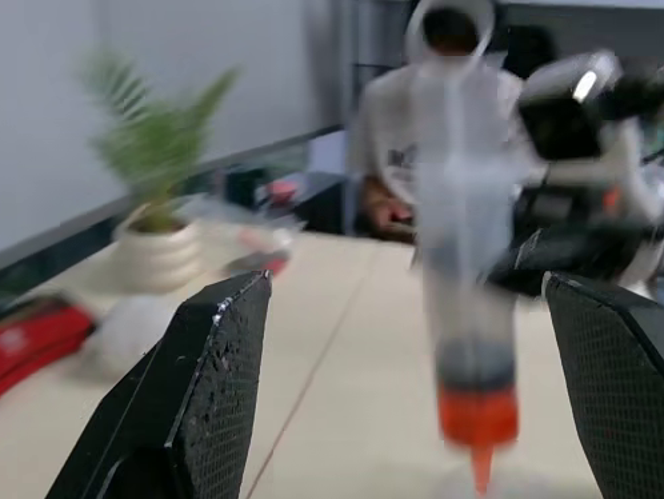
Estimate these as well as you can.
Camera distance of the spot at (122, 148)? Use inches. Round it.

It's roughly 24 in from the lens.

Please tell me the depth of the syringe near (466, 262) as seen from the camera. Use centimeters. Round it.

21 cm from the camera.

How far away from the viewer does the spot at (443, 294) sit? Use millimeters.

221 mm.

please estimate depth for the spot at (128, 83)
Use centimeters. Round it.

64 cm, roughly.

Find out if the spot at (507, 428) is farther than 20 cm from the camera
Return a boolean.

true

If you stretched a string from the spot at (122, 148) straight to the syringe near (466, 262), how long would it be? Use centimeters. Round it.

I'd say 51 cm.

